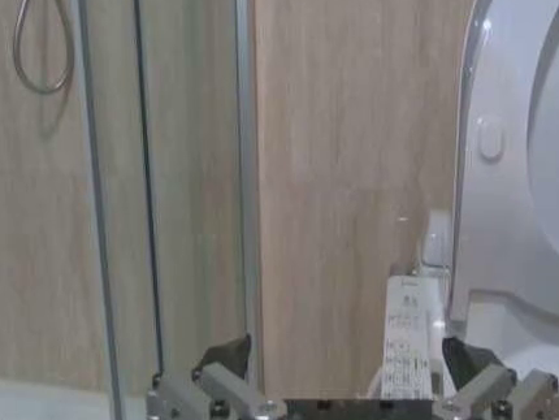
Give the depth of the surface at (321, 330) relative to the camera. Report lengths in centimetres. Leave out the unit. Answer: 104.2
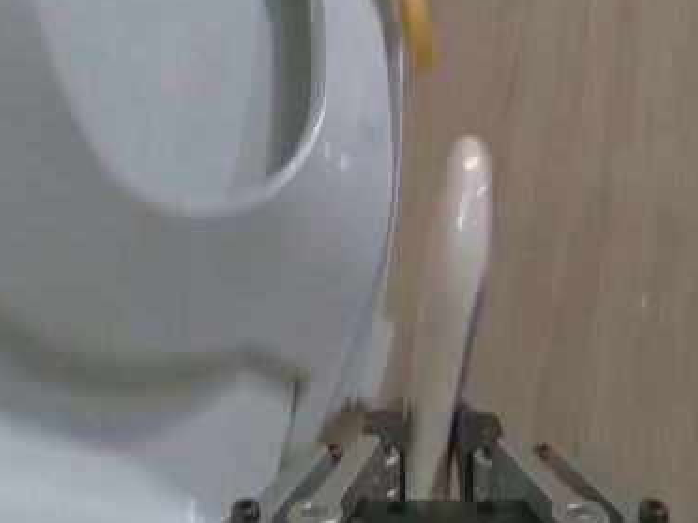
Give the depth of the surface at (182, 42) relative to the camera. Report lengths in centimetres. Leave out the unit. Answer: 45.0
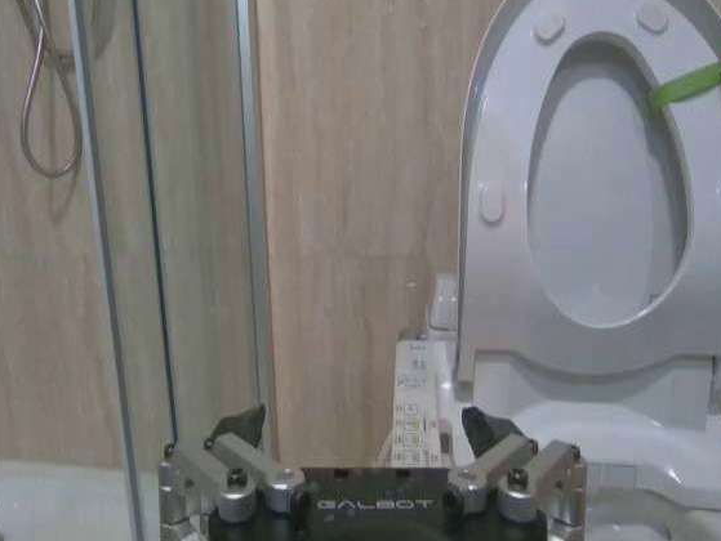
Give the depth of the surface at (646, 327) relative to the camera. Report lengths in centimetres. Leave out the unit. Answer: 58.8
